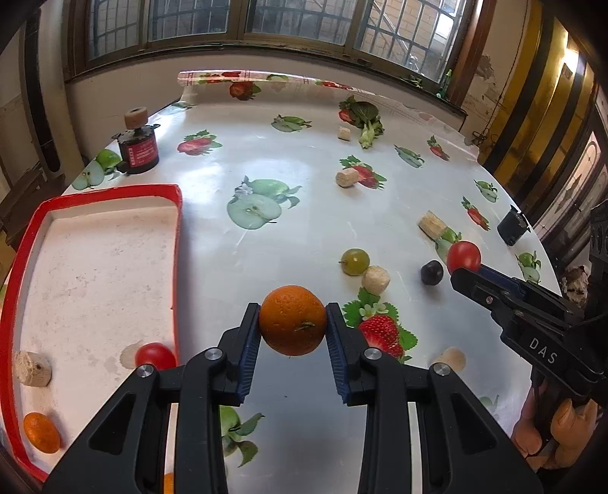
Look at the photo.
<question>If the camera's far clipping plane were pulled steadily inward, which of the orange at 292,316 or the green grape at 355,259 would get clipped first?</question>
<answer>The green grape</answer>
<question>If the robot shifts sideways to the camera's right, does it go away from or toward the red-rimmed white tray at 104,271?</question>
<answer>Away from</answer>
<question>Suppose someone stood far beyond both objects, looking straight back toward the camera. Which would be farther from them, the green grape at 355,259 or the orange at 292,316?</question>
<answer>The orange</answer>
